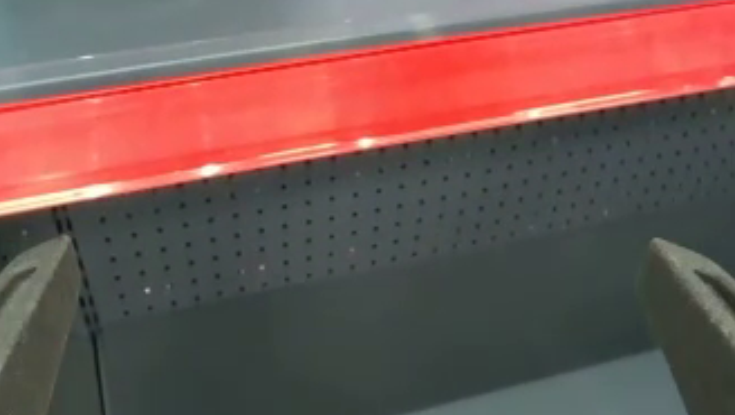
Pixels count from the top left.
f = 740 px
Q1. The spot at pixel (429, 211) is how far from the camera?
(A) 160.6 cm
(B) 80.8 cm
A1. (B) 80.8 cm

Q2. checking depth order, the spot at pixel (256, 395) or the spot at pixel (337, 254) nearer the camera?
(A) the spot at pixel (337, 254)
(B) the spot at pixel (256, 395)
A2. (B) the spot at pixel (256, 395)

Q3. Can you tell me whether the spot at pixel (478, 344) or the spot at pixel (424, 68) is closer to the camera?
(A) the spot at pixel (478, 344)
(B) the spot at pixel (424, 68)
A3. (B) the spot at pixel (424, 68)

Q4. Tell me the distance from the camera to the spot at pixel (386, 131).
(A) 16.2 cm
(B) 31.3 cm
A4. (B) 31.3 cm

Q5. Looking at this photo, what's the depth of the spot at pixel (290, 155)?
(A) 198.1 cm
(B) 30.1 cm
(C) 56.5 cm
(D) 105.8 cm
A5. (B) 30.1 cm

